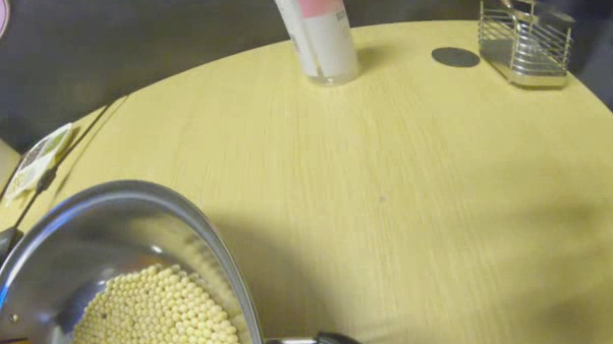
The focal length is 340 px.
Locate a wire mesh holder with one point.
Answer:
[526, 42]

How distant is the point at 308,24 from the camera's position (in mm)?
290

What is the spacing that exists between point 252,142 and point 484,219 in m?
0.214

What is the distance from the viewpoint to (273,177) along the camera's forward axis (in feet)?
0.880

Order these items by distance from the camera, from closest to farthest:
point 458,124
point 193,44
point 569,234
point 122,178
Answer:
point 569,234, point 458,124, point 122,178, point 193,44

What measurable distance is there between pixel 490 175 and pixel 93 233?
0.978ft

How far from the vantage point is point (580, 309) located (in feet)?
0.431

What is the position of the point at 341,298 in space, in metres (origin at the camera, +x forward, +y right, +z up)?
(0.181, 0.021, -0.085)

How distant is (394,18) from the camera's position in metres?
0.445

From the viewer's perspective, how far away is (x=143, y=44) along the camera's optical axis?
450 mm

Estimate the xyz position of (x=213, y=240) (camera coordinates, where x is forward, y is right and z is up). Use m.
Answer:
(0.141, -0.043, -0.034)

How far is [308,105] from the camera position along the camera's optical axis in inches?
13.03

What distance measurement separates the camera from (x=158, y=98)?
462mm

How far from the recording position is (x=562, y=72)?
25.5cm

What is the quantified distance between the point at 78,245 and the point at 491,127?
35.3 cm

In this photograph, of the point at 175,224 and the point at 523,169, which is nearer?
the point at 175,224

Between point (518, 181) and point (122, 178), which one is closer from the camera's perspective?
point (518, 181)

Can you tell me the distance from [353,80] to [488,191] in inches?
7.93

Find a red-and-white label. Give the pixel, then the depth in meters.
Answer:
[315,11], 0.278 meters
